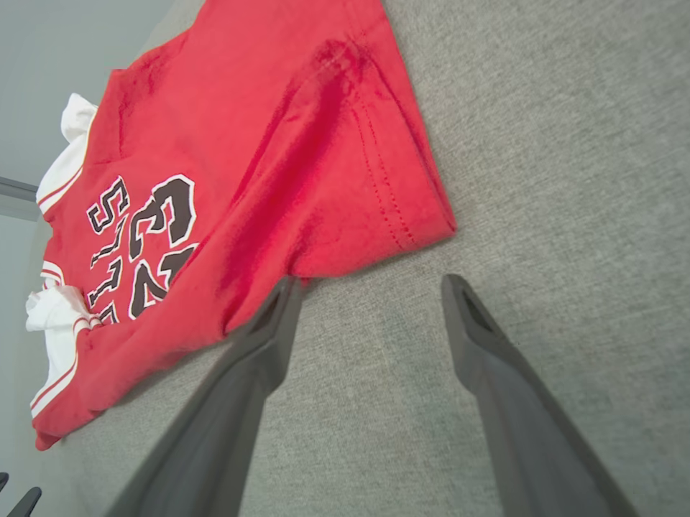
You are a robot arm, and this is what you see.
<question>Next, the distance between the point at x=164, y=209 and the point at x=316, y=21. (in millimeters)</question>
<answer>Straight line: 142 millimeters.</answer>
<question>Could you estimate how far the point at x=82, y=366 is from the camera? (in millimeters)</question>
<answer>Depth: 255 millimeters.</answer>
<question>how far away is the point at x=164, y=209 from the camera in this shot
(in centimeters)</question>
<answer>Its depth is about 22.5 centimeters.</answer>
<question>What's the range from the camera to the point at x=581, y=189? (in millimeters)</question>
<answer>100 millimeters or so.</answer>
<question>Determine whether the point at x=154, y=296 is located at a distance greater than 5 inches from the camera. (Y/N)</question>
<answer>Y</answer>
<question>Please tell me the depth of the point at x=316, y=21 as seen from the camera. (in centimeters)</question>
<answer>Close to 16.9 centimeters.</answer>
